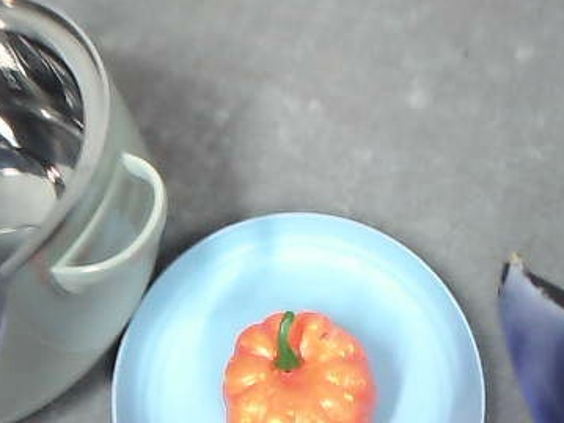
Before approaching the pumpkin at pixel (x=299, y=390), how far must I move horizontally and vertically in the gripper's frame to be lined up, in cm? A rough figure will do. right by 2; down by 16
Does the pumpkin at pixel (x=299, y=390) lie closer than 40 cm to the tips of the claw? yep
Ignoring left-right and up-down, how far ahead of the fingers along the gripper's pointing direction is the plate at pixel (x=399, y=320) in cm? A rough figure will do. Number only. 23
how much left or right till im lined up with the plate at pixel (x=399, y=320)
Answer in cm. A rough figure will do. right by 9
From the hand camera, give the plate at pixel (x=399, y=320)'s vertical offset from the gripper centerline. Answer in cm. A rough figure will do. down by 17
